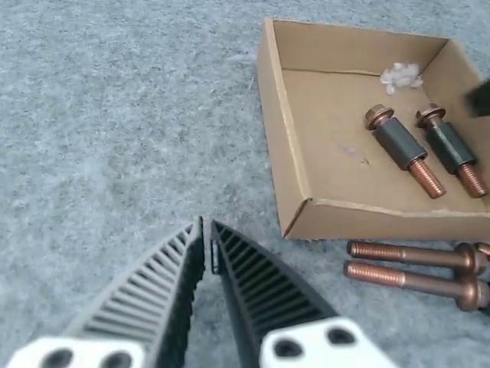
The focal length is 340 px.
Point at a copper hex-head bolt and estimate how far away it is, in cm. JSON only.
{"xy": [396, 141], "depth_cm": 23.5}
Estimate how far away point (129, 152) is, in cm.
22.0
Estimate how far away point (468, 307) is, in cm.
18.3
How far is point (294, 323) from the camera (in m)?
0.082
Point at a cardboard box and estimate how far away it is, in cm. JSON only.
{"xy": [339, 187], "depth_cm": 22.3}
